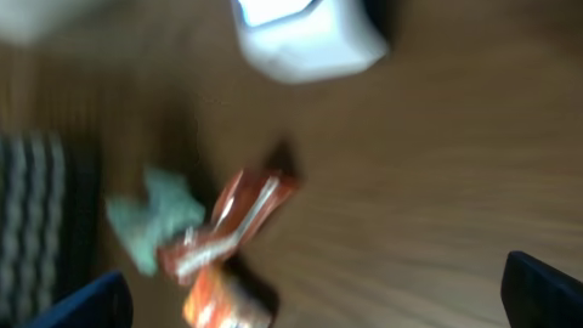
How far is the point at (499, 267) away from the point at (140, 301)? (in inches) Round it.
15

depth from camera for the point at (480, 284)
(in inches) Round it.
9

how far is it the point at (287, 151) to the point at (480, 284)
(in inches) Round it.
7

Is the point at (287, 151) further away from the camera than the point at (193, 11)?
No.

